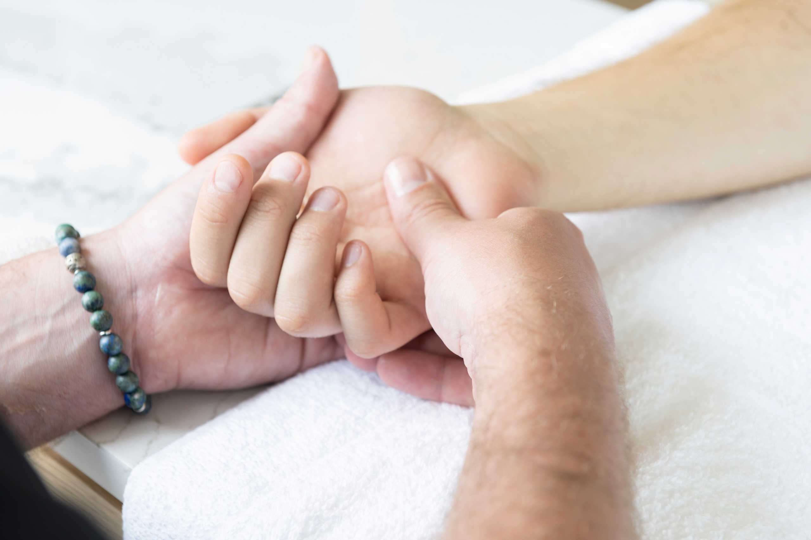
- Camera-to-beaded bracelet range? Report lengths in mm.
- It's 271 millimetres away.
